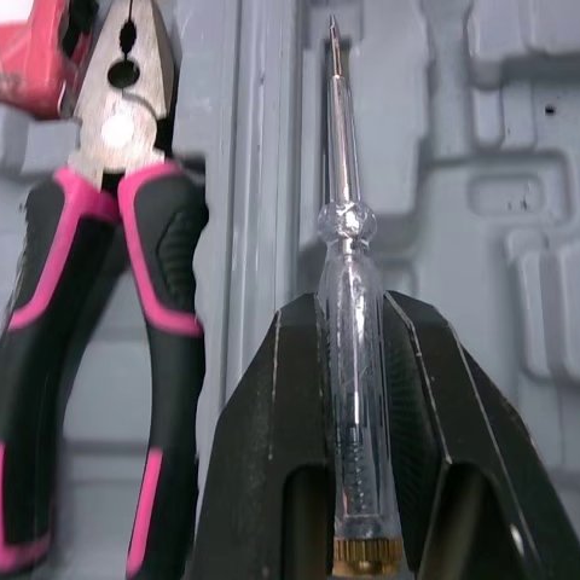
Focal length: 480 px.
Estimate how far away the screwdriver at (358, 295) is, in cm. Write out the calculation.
Real size ≈ 1.4 cm
Opposite edges: (318, 297), (382, 294)
Size in the image = √((382 - 318)² + (297 - 294)²) = 64 px
Depth = focal length · real size / size in the image = 480 · 1.4 / 64 = 10.5 cm
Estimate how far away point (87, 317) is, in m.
0.131
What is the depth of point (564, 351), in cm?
10.3
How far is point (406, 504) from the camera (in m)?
0.070
